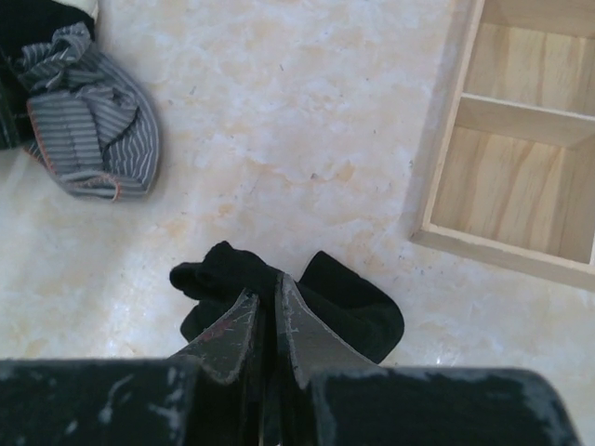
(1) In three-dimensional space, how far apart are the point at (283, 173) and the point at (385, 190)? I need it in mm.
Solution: 92 millimetres or so.
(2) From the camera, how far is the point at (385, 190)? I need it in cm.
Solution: 35.2 centimetres.
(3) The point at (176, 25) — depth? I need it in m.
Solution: Somewhere near 0.420 metres.
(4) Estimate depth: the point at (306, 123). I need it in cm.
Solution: 37.6 centimetres, roughly.
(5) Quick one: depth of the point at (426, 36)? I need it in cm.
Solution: The depth is 38.4 centimetres.
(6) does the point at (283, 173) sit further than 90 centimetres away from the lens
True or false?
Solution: false
